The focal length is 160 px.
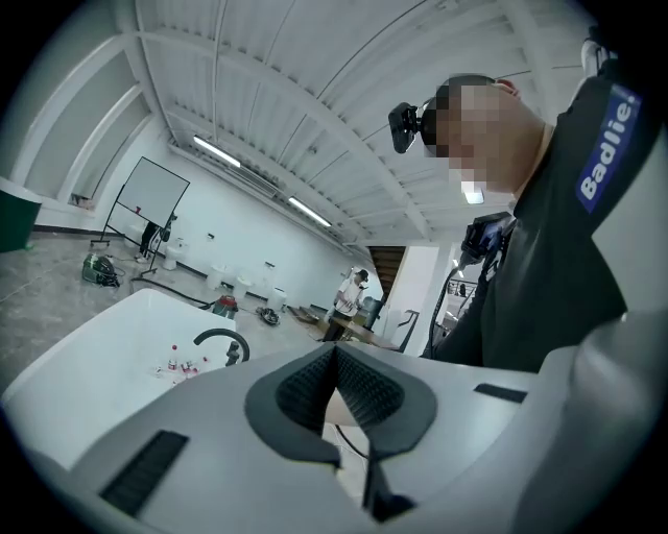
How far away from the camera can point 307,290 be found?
17.410 feet

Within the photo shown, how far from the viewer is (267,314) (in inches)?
125.04

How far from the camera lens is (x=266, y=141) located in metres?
2.281

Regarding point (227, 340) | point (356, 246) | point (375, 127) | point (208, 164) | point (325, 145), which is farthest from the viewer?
point (356, 246)

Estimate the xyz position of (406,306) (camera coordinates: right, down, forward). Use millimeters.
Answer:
(1611, 891, 3318)

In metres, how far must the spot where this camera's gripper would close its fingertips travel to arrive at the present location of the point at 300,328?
3.994

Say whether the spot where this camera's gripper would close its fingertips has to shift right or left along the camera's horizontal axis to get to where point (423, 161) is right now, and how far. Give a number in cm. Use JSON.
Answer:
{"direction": "right", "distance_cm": 110.4}

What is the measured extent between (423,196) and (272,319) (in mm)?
3635

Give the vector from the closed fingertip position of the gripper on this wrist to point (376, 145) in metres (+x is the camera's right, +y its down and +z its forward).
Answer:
(0.527, -1.619, 1.603)

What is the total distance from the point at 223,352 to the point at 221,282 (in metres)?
3.760

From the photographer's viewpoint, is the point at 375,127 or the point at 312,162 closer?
the point at 375,127

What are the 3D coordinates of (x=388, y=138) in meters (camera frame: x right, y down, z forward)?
(0.646, -1.539, 1.530)

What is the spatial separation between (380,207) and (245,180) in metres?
3.385

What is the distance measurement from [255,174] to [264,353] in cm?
368.1

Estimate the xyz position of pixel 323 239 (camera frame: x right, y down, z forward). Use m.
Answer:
(-0.400, -0.935, 5.351)

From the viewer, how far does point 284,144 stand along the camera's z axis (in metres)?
2.252

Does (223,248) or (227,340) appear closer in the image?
(227,340)

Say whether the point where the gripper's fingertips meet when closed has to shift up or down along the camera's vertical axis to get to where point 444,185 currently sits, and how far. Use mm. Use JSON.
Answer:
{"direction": "up", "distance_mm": 1179}

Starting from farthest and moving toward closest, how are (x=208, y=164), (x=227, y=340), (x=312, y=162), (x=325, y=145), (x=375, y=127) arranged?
(x=208, y=164) > (x=312, y=162) > (x=325, y=145) > (x=375, y=127) > (x=227, y=340)

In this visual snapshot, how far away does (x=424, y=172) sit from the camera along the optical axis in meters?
1.773

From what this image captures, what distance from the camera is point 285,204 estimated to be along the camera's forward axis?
4542 millimetres

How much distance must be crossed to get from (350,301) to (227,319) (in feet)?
7.244

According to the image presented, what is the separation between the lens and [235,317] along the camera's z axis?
2536 mm

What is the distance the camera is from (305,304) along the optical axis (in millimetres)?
5336

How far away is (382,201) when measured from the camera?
2804 mm

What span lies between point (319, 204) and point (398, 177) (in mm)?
1932

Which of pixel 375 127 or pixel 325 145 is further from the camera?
pixel 325 145
